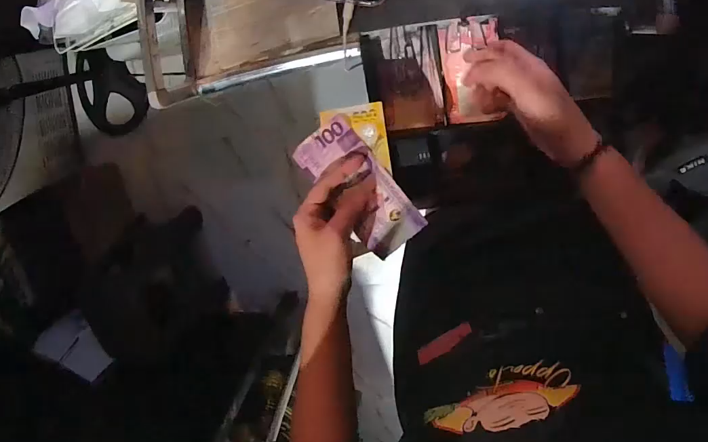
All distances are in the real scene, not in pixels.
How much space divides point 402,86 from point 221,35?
272mm

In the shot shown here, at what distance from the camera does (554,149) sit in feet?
0.999

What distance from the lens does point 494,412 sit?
9.78 inches

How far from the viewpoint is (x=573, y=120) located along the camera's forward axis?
11.18 inches

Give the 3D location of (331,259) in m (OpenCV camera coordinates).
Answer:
(-0.022, 0.036, 0.391)

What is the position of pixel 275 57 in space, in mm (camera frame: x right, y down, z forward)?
(-115, -208, 520)

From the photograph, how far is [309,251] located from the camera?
399mm

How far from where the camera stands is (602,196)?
0.960ft

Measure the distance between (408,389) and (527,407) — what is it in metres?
0.240

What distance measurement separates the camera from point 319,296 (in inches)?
15.63

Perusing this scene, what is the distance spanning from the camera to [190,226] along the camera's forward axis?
5.014 feet

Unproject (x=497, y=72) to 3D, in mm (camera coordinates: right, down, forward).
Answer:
(109, -117, 298)

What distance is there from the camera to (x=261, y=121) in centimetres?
123.2

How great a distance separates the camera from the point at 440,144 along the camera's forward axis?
19.42 inches
